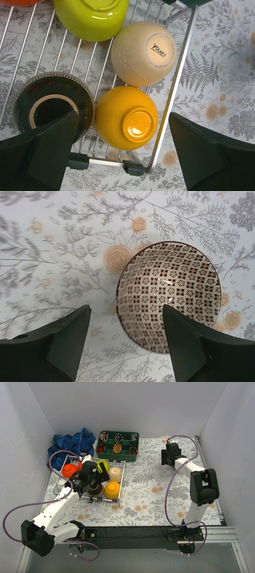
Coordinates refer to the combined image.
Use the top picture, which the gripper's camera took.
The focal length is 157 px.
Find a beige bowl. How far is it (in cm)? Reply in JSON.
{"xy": [143, 53], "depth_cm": 21.2}
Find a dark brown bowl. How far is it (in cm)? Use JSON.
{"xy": [53, 105], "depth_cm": 17.8}
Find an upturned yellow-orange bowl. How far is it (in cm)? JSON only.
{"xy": [126, 118], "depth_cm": 21.6}
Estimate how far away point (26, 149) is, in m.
0.075
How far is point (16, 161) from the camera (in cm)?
6.7
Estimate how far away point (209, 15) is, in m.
0.387
